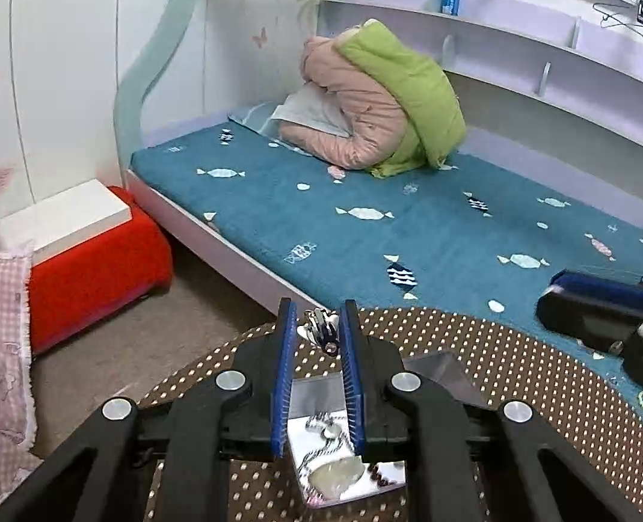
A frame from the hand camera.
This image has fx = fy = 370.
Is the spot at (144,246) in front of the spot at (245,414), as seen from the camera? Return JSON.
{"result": false}

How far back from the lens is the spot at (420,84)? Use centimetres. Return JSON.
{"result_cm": 119.7}

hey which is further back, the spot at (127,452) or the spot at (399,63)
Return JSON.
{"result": "spot at (399,63)"}

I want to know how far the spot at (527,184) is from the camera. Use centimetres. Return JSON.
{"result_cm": 140.0}

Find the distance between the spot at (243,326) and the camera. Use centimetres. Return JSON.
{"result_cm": 124.8}

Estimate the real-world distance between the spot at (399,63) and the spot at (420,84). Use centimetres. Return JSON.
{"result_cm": 11.3}

